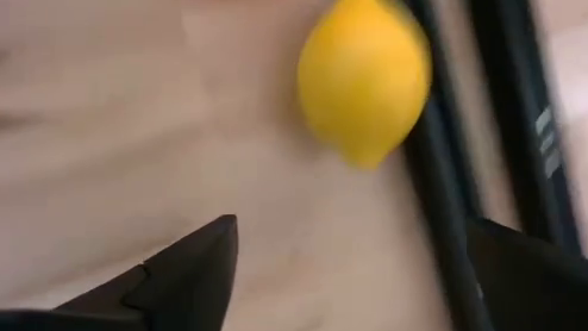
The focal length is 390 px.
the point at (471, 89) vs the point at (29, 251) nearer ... the point at (29, 251)
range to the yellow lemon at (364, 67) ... 12 cm
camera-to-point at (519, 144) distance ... 17 cm
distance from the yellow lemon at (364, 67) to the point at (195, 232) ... 7 cm
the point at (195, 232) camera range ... 9 cm
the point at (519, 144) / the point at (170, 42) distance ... 15 cm
